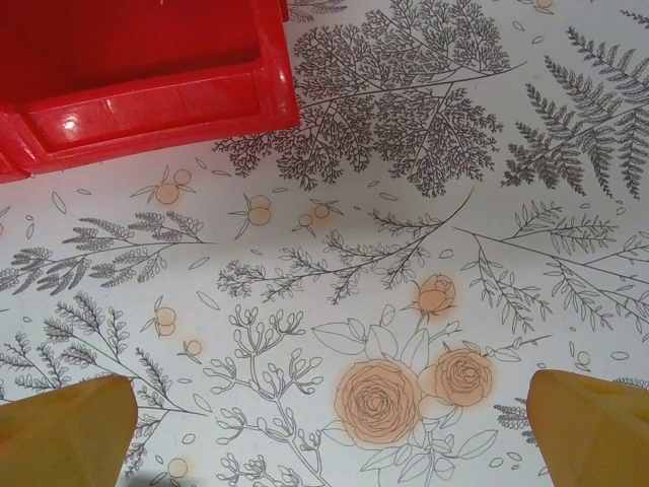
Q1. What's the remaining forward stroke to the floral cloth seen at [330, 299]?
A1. Close to 9 cm.

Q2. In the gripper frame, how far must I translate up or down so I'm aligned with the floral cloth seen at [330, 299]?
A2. You'd move 3 cm down.

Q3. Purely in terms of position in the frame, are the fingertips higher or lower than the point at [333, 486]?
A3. In the frame, the fingertips appear higher than the point at [333, 486].

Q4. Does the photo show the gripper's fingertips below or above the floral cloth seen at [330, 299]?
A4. The gripper's fingertips appear below the floral cloth seen at [330, 299] in the photo.

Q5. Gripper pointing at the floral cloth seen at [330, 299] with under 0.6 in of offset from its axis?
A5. no

